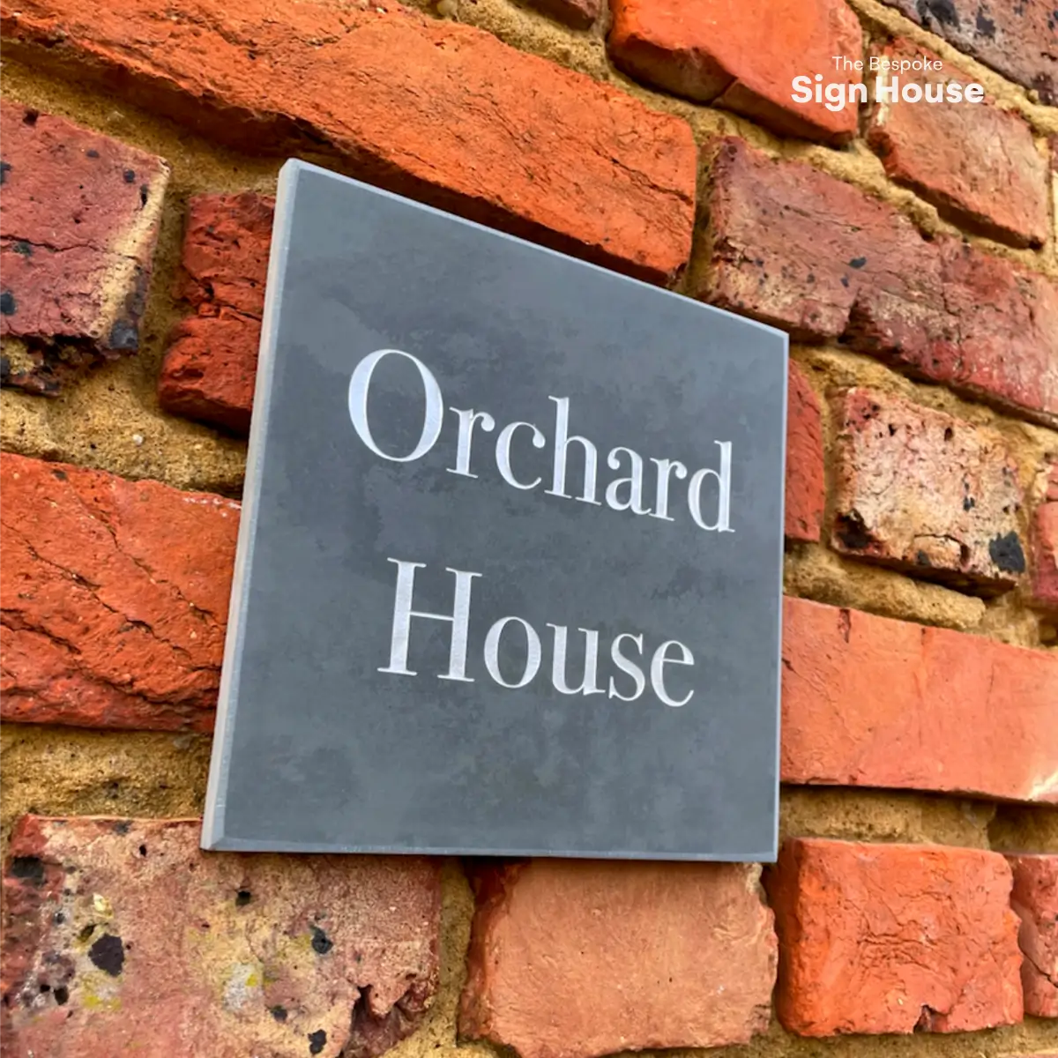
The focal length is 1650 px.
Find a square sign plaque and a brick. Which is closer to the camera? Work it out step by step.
Square sign plaque: at (499, 554), depth ≈ 45.1 cm
Brick: at (893, 937), depth ≈ 51.1 cm
Comparison: 45.1 < 51.1
Closer to the camera: square sign plaque
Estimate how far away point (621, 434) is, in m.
0.481
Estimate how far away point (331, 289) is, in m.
0.438
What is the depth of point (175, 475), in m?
0.436
